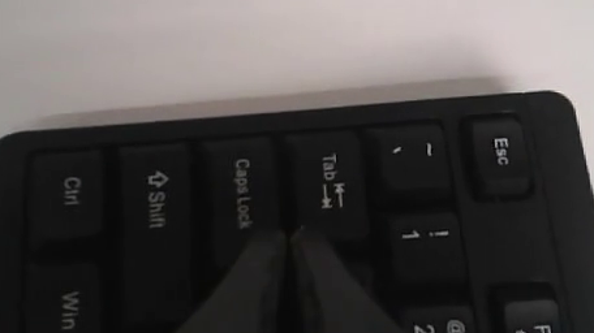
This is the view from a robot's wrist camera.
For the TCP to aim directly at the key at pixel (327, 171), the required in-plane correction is 0.4 in right and 0.7 in up.
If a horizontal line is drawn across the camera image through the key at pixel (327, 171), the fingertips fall below it.
